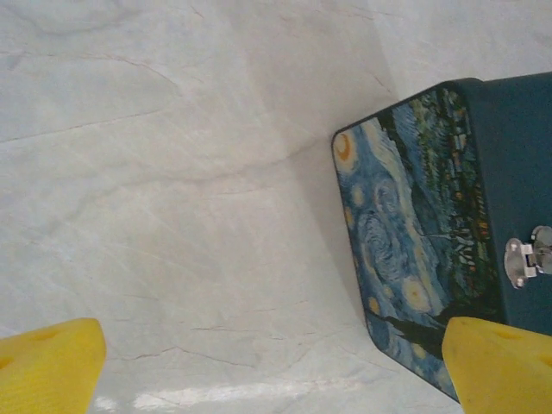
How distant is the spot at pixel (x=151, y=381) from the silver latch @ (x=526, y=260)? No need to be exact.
around 235 mm

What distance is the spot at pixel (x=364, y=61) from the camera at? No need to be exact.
around 274 mm

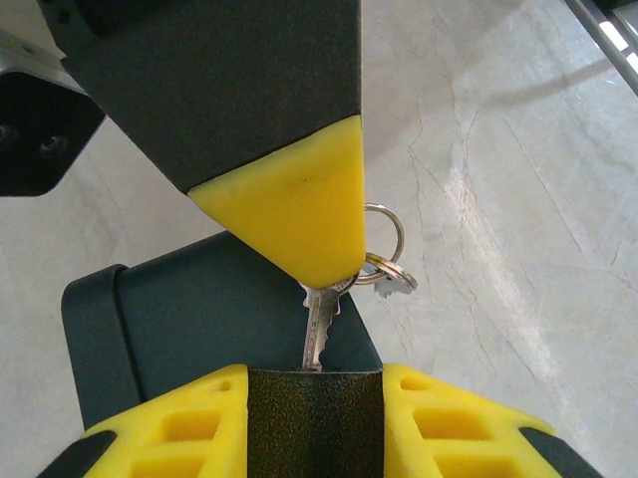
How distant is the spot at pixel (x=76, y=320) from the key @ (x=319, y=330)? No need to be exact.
around 75 mm

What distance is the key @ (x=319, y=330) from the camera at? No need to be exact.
around 95 mm

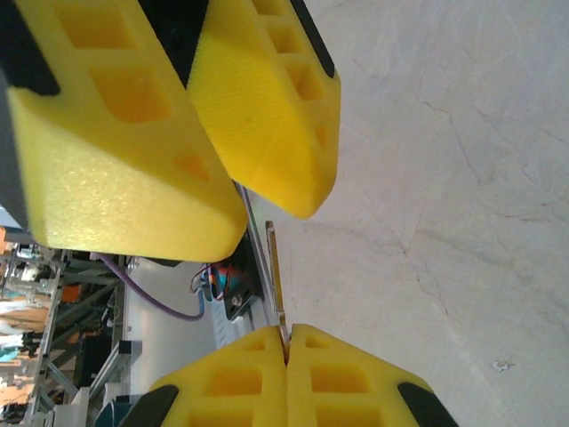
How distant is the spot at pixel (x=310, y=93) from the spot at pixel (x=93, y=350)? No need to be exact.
around 3374 mm

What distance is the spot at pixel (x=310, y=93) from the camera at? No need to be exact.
around 94 mm

